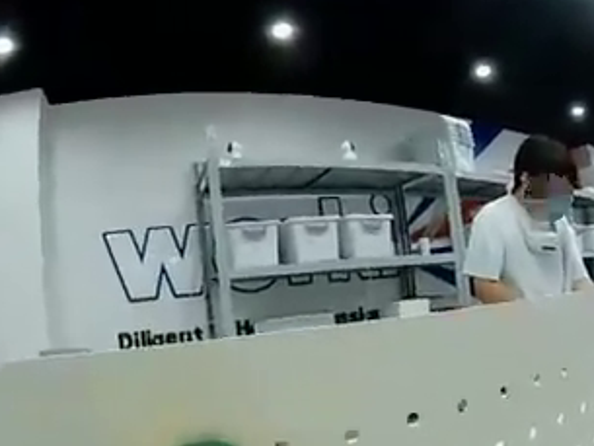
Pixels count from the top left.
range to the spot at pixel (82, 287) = 2.213 metres.
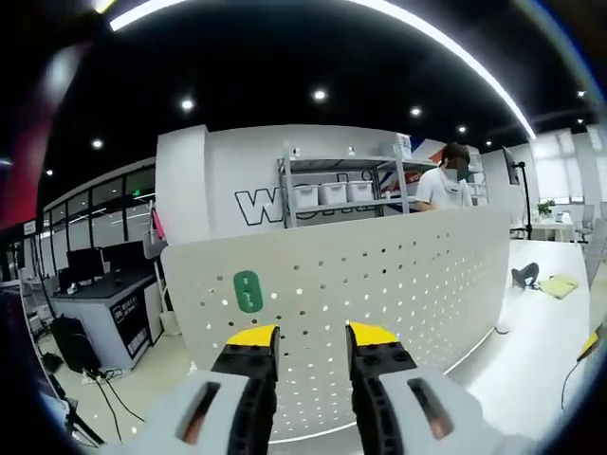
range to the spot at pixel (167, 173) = 1.960 metres.
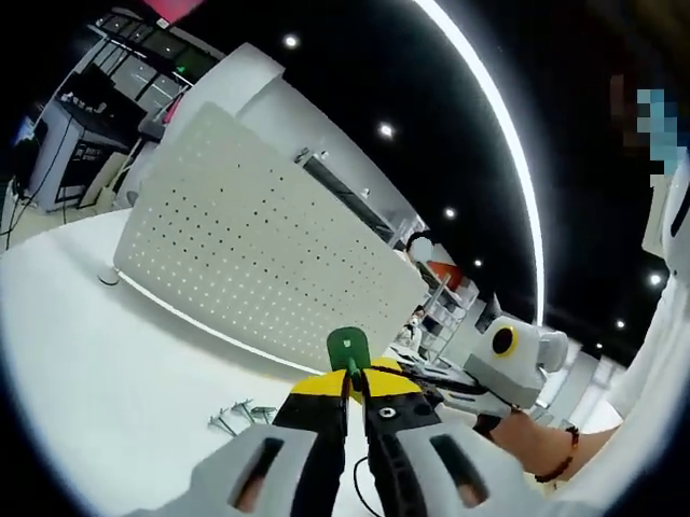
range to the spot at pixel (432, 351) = 4.502 metres.
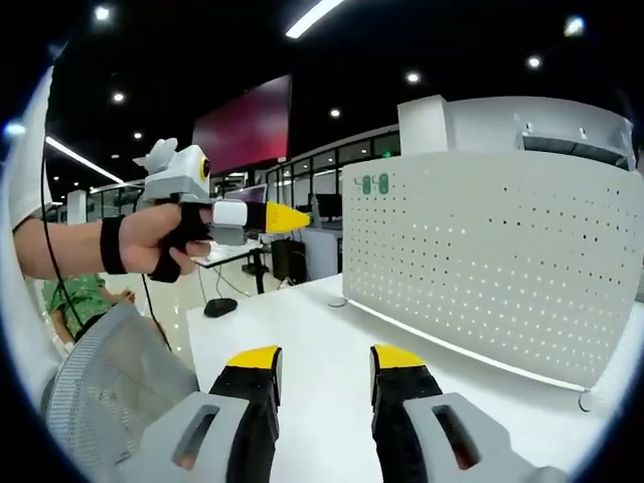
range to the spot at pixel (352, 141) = 4.105 metres.
